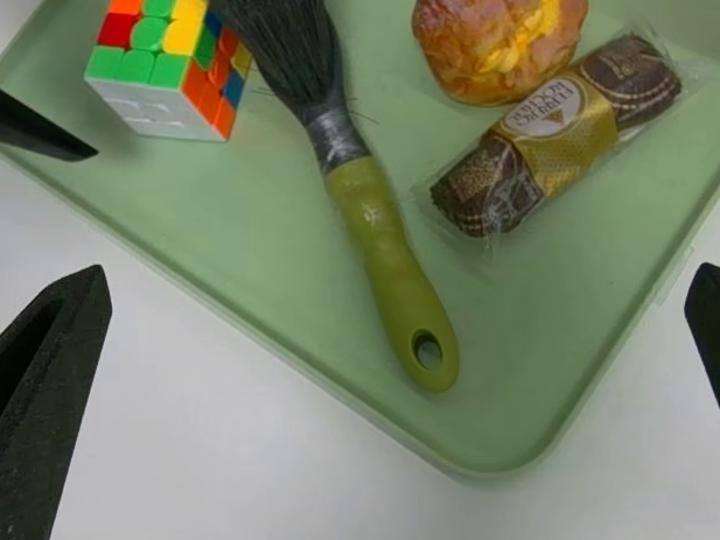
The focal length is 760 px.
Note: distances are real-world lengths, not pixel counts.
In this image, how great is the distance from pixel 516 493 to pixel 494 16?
8.08 inches

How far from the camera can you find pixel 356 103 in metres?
0.396

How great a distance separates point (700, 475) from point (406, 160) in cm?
19.3

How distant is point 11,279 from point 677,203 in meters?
0.342

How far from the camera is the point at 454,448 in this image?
1.081ft

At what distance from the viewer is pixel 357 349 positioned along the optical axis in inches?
13.90

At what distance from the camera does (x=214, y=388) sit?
0.364 m

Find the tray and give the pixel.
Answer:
(627,283)

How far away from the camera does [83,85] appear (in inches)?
17.31

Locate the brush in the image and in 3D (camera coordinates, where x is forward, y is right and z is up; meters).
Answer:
[324,109], at (0.364, -0.017, 0.075)

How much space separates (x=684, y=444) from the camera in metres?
0.312

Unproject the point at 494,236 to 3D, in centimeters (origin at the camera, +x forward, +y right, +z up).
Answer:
(33.9, 5.9, 1.4)

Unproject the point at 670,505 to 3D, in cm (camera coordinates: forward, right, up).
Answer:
(30.5, 12.6, -9.6)

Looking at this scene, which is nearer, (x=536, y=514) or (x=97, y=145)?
(x=536, y=514)

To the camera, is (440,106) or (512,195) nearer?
(512,195)

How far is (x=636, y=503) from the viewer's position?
30.8cm

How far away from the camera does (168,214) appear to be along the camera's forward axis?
1.310 feet

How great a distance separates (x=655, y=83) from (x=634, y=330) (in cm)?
10.6

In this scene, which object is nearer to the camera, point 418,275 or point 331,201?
point 418,275
